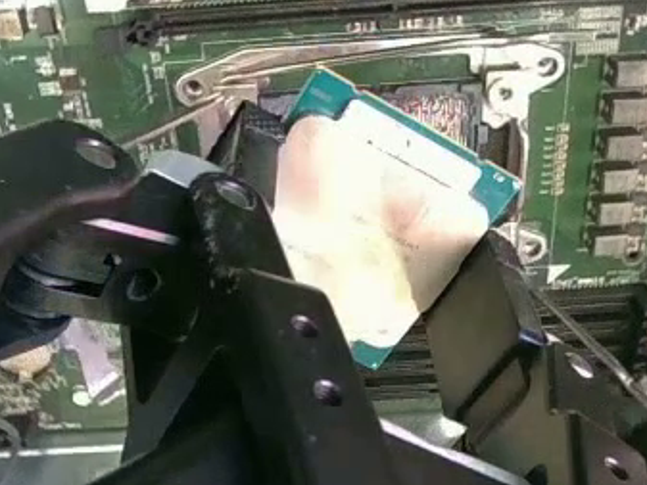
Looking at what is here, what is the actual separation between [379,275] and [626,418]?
54 mm

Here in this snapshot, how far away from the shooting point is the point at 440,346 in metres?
0.15

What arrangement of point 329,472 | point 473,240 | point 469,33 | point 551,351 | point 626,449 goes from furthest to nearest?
1. point 469,33
2. point 473,240
3. point 551,351
4. point 626,449
5. point 329,472

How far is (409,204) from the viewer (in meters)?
0.14

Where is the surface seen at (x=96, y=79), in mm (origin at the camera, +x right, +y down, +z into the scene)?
(-60, -43, 202)

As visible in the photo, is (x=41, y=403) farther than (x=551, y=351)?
Yes

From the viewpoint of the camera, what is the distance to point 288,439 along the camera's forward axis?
7.3 centimetres

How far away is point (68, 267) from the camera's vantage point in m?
0.10

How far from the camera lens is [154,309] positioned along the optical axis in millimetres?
109

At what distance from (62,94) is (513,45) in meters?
0.12

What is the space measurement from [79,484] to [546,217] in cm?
16.9

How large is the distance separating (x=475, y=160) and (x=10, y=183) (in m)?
0.08

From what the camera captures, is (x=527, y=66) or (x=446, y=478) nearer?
(x=446, y=478)

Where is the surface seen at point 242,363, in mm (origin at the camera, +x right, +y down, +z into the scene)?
(-9, 14, 85)

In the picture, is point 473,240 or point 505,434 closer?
point 505,434

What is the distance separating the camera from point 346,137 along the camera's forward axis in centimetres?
13.8

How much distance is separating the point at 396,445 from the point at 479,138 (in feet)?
0.44

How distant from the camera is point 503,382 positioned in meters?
0.13

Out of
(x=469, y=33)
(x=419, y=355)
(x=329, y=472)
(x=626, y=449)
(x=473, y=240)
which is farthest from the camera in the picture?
(x=419, y=355)

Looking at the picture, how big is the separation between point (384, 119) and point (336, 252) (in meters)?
0.03

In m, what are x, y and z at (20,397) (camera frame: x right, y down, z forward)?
(-0.102, 0.053, 0.255)

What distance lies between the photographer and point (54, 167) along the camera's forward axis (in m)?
0.10

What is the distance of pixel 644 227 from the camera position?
0.23 metres
